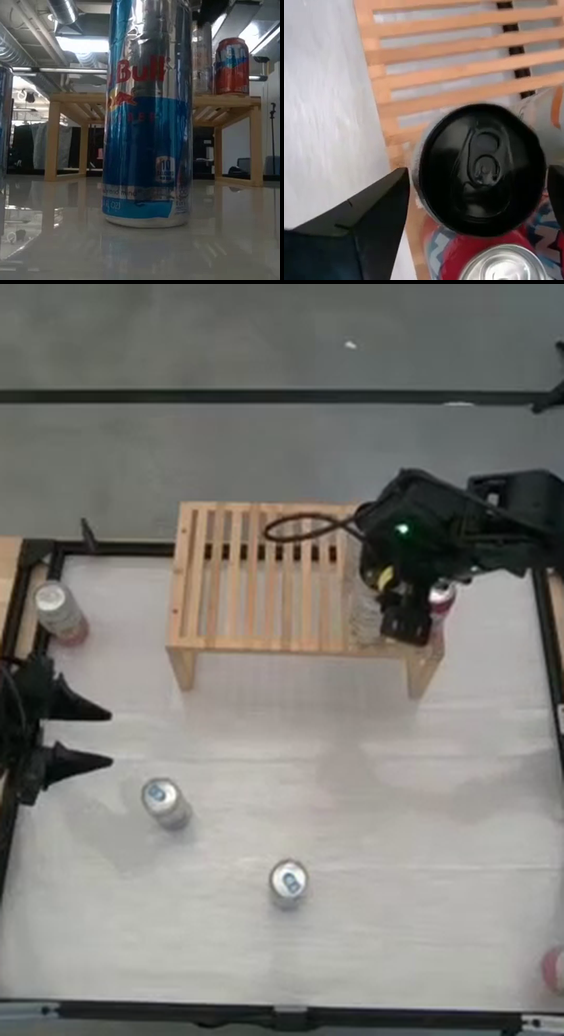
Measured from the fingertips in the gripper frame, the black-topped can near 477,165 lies 0 centimetres to the left, 1 centimetre up and 0 centimetres back.
